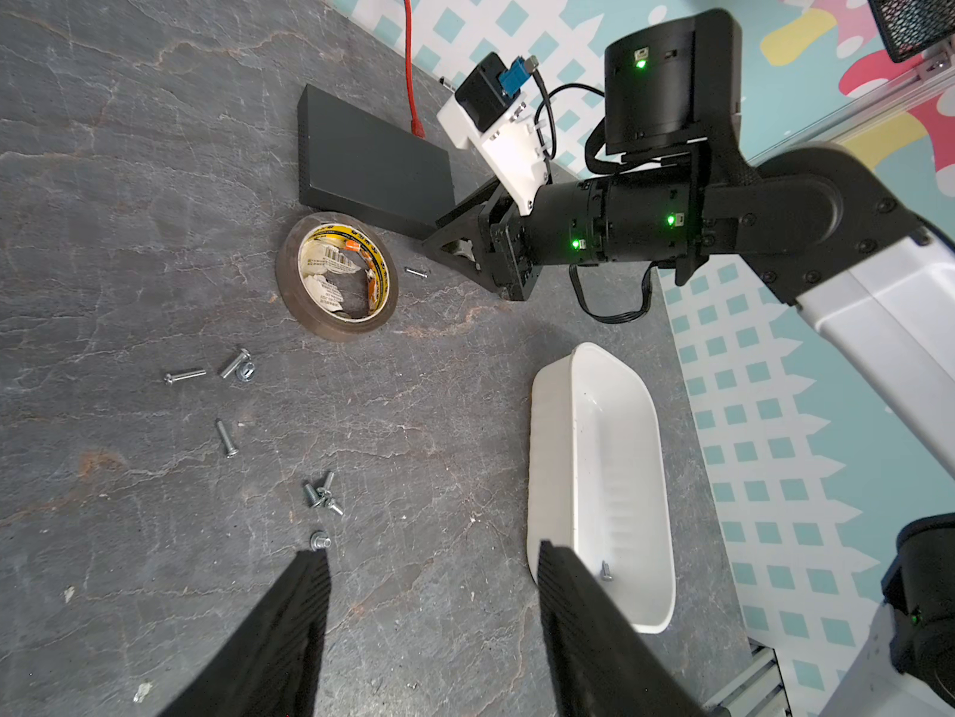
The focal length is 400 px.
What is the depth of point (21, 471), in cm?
19.7
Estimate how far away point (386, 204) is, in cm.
36.1
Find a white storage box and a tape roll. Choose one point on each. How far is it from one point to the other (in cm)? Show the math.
White storage box: at (599, 506), depth ≈ 45.5 cm
Tape roll: at (336, 230), depth ≈ 33.3 cm
Difference across the image ≈ 37.7 cm
Depth difference = 45.5 − 33.3 = 12.2 cm
Total distance = √(difference across the image² + depth difference²) = √(37.7² + 12.2²) = 39.6 cm
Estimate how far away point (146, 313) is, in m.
0.248
